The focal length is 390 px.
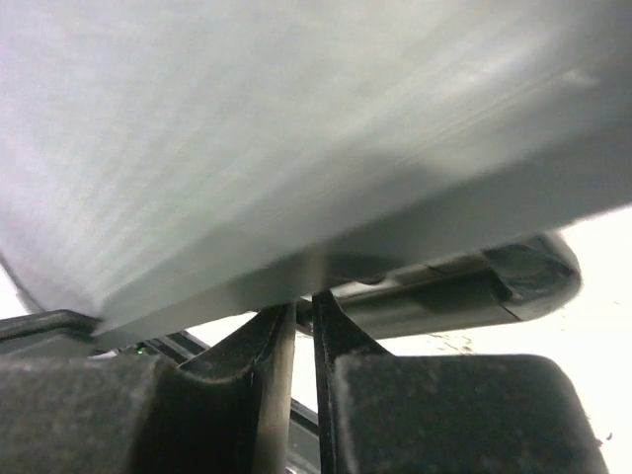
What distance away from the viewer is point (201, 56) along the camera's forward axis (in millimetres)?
54

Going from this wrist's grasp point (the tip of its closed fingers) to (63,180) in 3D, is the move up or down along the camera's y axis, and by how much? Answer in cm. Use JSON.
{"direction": "up", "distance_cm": 3.5}

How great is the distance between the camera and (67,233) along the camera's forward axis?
11.8cm

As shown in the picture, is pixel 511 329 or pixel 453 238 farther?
pixel 511 329

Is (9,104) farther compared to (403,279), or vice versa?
(403,279)

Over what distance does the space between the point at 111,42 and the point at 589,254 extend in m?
0.14

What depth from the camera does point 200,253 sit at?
0.08 metres

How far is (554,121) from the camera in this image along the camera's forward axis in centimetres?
3.4

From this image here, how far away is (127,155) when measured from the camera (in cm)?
7.8

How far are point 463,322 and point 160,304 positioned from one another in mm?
106

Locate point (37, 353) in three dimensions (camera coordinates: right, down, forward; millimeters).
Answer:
(-90, 36, 121)

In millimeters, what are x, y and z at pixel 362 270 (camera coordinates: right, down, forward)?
(7, 5, 63)

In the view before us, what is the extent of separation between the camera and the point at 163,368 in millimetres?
39

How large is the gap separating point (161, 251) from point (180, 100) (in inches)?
1.52

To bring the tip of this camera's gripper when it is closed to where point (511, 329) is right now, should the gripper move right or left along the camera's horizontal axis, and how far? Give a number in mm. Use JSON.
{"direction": "right", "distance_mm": 83}

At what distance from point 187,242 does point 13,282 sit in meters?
0.18

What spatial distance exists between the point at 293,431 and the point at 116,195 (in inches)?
10.61

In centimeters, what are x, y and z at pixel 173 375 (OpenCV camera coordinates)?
(-1.5, 1.4, 4.0)

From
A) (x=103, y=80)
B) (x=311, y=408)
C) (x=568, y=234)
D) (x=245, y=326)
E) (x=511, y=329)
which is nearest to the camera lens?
(x=103, y=80)

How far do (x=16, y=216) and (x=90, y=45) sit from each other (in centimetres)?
10.8

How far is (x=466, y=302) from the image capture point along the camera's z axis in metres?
0.14

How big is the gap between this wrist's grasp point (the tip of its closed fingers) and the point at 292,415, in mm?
189

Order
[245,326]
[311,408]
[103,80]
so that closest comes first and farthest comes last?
1. [103,80]
2. [245,326]
3. [311,408]

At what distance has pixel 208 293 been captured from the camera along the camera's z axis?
0.08 m

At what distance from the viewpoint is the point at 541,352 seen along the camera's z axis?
0.15 m

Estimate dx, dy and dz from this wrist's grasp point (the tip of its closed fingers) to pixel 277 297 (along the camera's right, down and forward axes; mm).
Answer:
(-2, -8, -72)

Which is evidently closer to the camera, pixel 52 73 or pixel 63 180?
pixel 52 73
